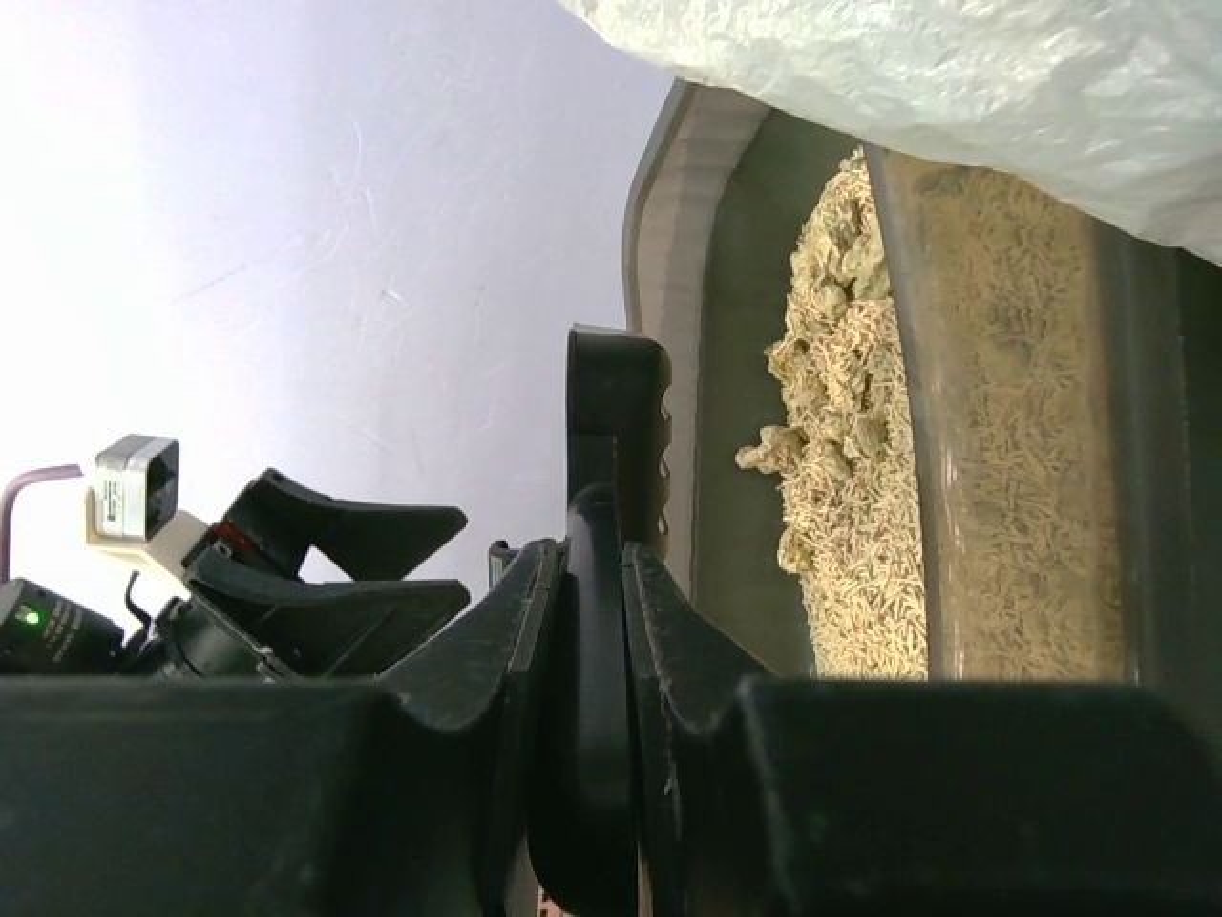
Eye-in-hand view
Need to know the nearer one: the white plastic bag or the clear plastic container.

the white plastic bag

